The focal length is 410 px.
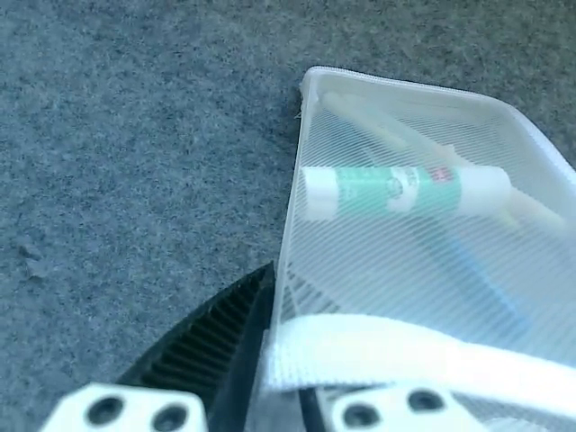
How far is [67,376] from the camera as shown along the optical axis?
0.248 m

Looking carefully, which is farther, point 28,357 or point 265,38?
point 265,38

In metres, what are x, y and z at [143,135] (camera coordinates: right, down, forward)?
(-0.099, -0.054, 0.283)

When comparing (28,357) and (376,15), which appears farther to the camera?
(376,15)

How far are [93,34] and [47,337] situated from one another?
21.3cm

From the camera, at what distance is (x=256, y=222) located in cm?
27.4

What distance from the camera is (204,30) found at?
30.5 cm

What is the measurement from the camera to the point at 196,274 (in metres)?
0.264

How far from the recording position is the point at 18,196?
0.270m

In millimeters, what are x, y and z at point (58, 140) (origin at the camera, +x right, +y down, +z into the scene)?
(-156, -49, 279)

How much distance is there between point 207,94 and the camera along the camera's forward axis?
29.3 cm

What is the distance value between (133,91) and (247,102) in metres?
0.081

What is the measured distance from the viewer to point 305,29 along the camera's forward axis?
31.0cm

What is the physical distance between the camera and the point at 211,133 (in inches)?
11.27

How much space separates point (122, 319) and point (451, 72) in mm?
290

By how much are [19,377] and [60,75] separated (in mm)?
203

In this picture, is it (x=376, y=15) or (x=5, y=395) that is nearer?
(x=5, y=395)

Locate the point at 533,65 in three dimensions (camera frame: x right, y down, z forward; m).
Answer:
(0.190, -0.114, 0.313)

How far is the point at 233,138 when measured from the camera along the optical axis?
286 millimetres

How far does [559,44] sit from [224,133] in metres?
0.272

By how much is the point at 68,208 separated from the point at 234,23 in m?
0.178
